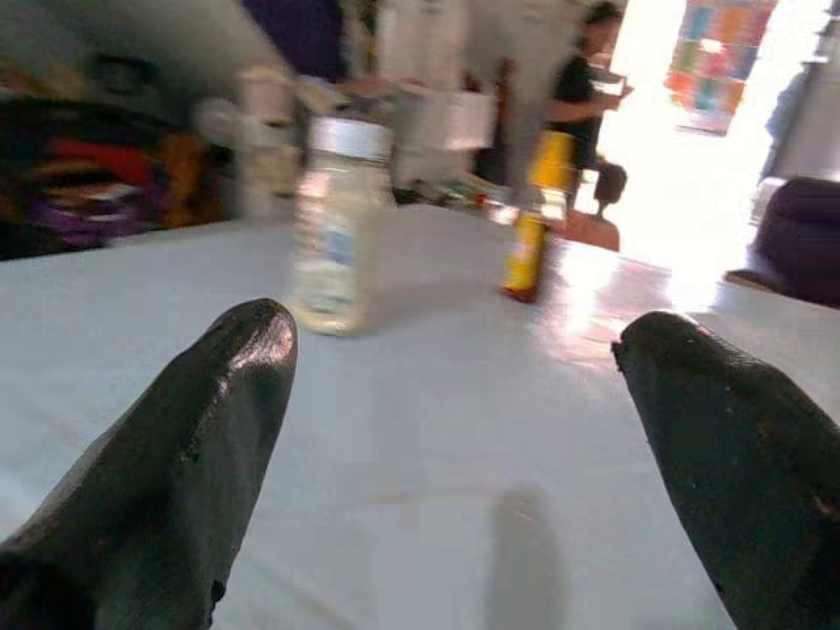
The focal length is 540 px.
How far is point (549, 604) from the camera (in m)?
0.188
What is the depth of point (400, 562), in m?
0.194
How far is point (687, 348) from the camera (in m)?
0.084
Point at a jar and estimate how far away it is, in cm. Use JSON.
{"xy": [331, 223], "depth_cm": 33.8}
